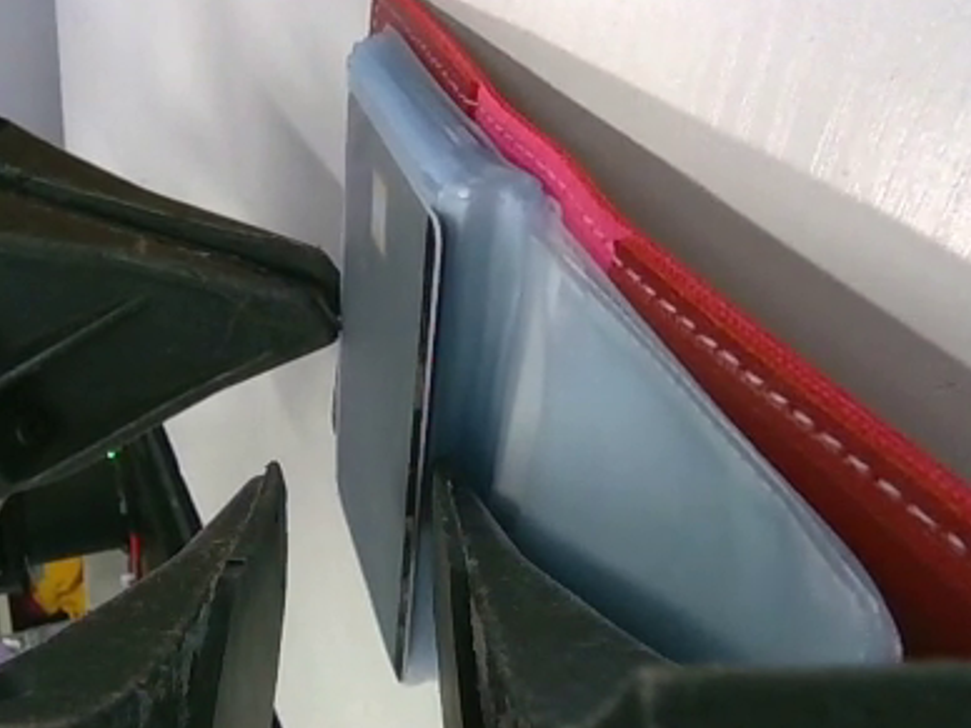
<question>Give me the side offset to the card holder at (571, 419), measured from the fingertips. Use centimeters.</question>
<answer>right 2.8 centimeters</answer>
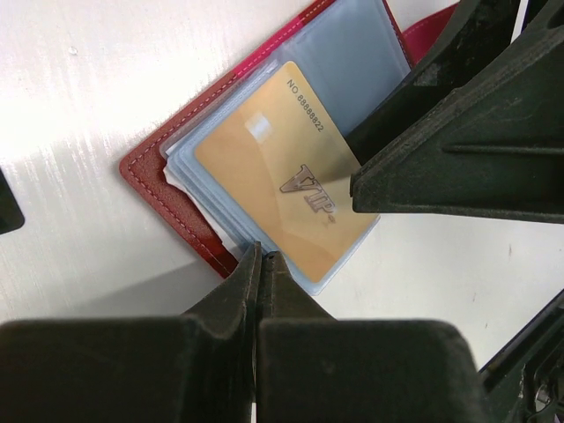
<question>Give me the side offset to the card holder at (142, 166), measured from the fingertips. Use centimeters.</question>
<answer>left 4.5 centimeters</answer>
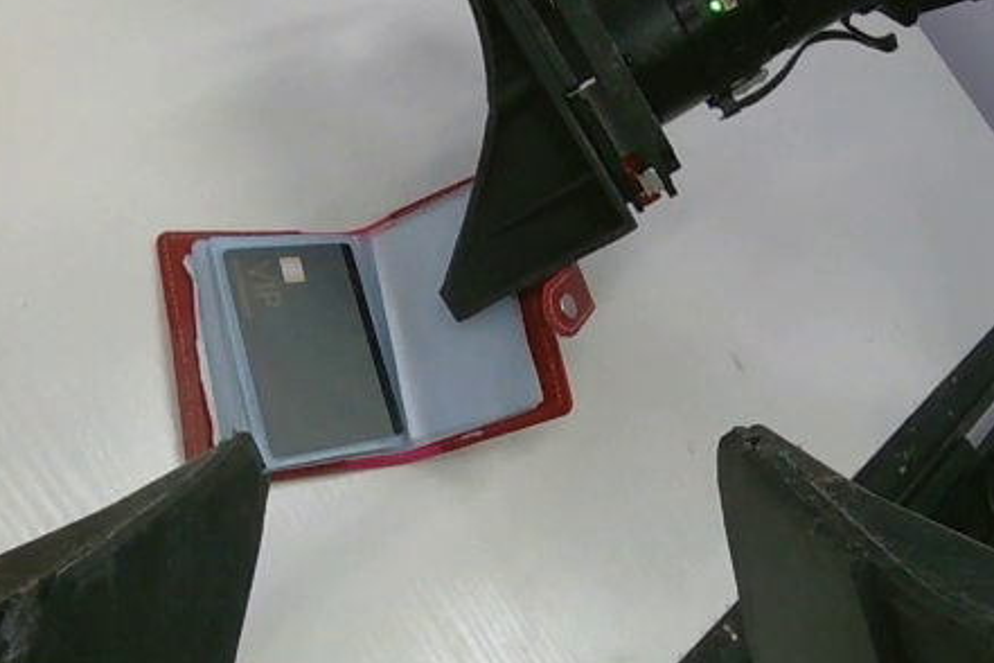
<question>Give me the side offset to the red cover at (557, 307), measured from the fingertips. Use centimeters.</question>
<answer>right 1.7 centimeters</answer>
